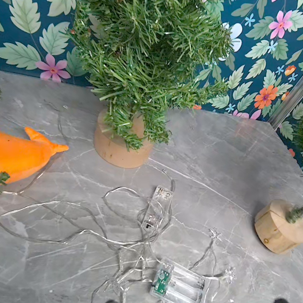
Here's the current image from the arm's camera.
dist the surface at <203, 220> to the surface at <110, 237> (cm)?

The actual distance between the surface at <203, 220> and the surface at <110, 237> is close to 17 centimeters.

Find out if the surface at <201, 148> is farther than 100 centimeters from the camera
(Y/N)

N

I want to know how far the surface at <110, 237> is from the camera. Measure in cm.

The surface at <110, 237> has a depth from the camera of 36 centimeters.

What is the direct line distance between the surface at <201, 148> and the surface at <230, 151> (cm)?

A string stretched from the surface at <201, 148> to the surface at <230, 151> would measure 10 centimeters.

